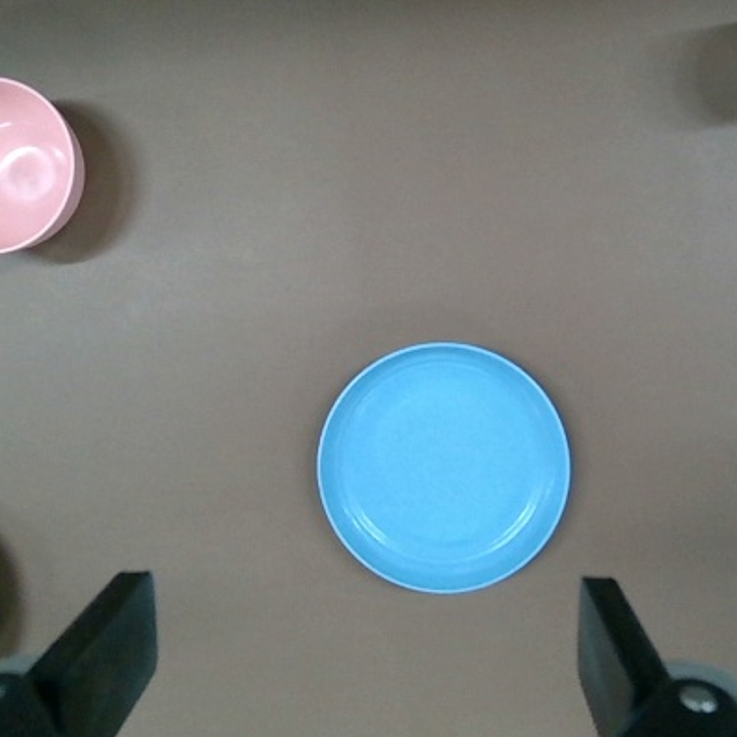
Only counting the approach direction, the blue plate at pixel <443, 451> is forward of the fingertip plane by 16.3 inches.
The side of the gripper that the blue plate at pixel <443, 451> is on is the right.
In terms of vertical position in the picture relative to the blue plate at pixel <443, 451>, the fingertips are further down.
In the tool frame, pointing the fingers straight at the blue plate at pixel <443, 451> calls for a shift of 1.3 inches to the right and 3.3 inches down.
